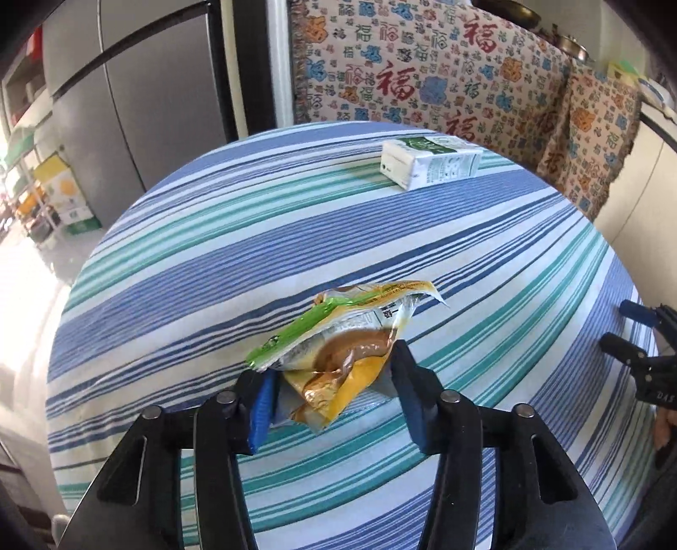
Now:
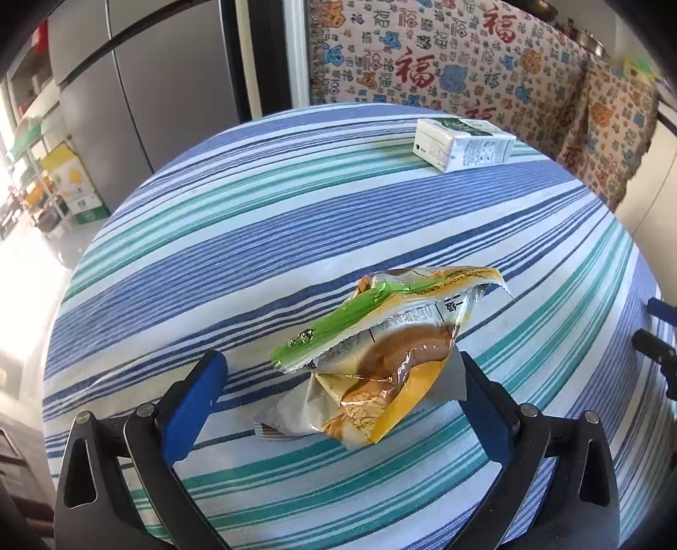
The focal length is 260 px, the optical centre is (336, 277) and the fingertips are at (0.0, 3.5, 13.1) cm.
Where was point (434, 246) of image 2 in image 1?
[388, 261]
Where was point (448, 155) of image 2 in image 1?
[410, 174]
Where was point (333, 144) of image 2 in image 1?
[305, 166]
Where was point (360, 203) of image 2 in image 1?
[324, 224]
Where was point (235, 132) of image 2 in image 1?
[216, 154]
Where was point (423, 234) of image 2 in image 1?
[380, 251]
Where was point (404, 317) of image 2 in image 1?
[348, 323]
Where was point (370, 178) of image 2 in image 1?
[335, 200]
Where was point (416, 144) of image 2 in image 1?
[382, 163]
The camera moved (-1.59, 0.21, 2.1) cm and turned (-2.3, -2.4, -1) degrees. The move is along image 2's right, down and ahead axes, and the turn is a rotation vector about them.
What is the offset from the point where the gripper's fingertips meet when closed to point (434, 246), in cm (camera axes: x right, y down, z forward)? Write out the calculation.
Match in image 1: (388, 261)
Lens distortion: too large to triangulate
Depth by eye ≈ 14.2 cm
Right of the camera ≈ 5.7 cm
Down from the camera ≈ -1.8 cm
Offset = (right, down, depth) − fingertips = (5.7, -1.8, 14.2) − (0.0, 3.5, 13.1) = (5.7, -5.3, 1.1) cm
Between the fingers? no
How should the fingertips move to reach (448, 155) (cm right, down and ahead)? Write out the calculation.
Match in image 1: (410, 174)
Lens distortion: too large to triangulate
Depth by eye ≈ 18.5 cm
Right of the camera ≈ 9.4 cm
Down from the camera ≈ -10.2 cm
Offset = (right, down, depth) − fingertips = (9.4, -10.2, 18.5) − (0.0, 3.5, 13.1) = (9.4, -13.7, 5.4) cm
Between the fingers? no
